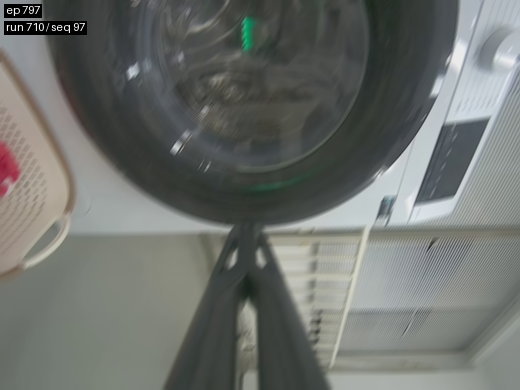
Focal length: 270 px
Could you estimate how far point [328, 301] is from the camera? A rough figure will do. About 1.82 m.
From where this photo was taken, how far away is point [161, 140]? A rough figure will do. About 0.42 m.
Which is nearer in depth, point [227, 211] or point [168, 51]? Point [168, 51].
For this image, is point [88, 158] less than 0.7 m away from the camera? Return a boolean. True
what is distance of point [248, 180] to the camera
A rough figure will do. About 0.46 m.
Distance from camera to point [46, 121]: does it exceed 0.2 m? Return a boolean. True
